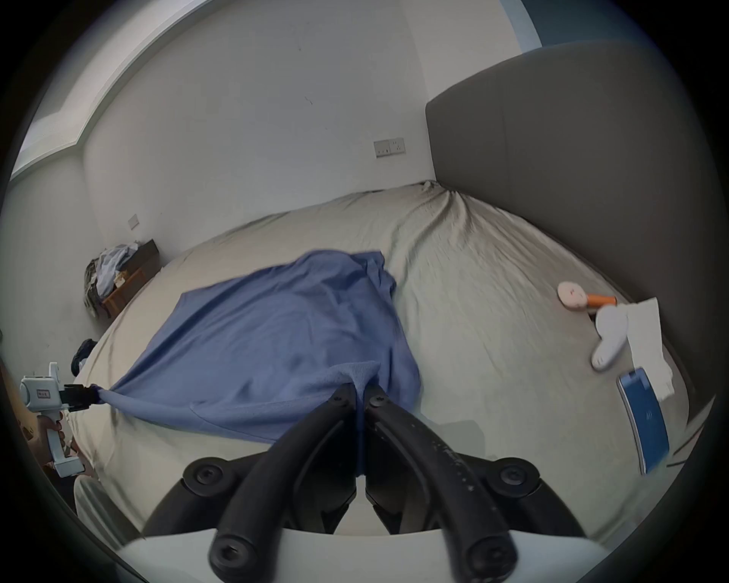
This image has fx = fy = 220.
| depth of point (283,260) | 60 cm |
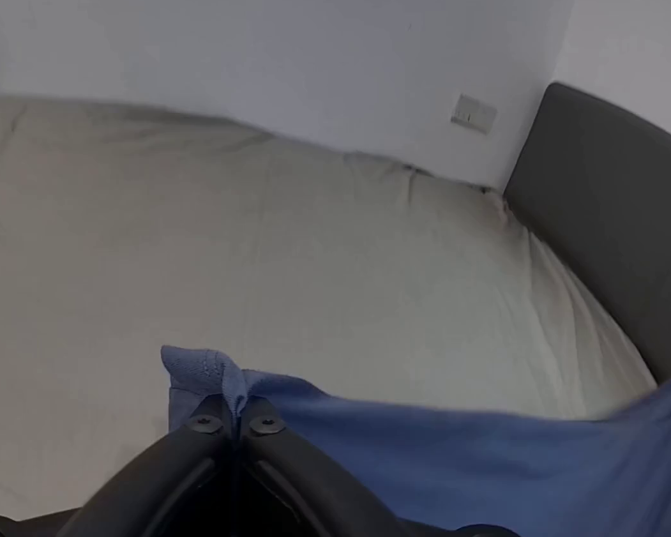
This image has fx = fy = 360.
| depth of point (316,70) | 99 cm |
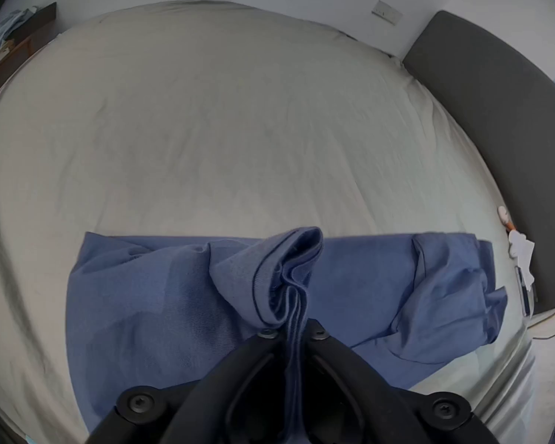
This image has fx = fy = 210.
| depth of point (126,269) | 12 cm |
